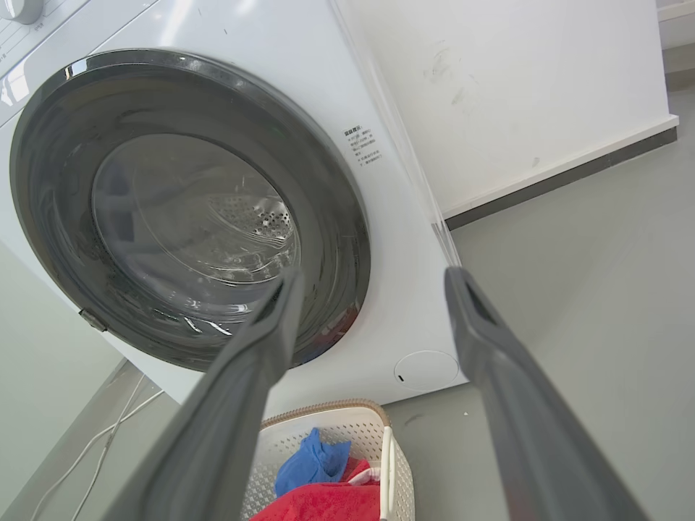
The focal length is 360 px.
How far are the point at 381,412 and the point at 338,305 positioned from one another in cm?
17.7

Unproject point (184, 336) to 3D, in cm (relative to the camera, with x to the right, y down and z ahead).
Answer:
(-26.2, 12.3, 59.2)

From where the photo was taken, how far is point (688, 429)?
1.450 feet

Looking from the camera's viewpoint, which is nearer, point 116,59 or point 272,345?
point 272,345

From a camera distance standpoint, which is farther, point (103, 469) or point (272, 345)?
point (103, 469)

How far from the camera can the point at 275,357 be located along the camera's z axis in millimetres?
86

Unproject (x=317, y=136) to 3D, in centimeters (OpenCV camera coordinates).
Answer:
(-3.2, -13.4, 38.4)

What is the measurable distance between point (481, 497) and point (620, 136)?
0.968 meters

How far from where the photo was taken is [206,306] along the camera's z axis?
0.621 m

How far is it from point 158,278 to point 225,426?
24.03 inches

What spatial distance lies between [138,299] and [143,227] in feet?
0.386

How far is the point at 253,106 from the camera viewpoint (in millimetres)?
364

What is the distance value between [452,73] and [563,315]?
0.646 m

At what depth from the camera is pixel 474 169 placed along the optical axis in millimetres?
1013

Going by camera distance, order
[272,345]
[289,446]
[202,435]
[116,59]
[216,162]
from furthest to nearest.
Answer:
[289,446]
[216,162]
[116,59]
[272,345]
[202,435]

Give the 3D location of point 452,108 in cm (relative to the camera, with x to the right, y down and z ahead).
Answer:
(27.9, -40.9, 93.4)

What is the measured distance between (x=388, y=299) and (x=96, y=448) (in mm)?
1182

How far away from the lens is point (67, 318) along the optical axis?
4.159ft

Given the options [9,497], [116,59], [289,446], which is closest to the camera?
[116,59]

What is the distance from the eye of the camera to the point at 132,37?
38.7cm

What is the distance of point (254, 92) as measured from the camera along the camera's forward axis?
0.359 m

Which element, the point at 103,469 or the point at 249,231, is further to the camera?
the point at 103,469

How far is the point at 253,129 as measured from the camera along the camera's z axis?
1.273 ft
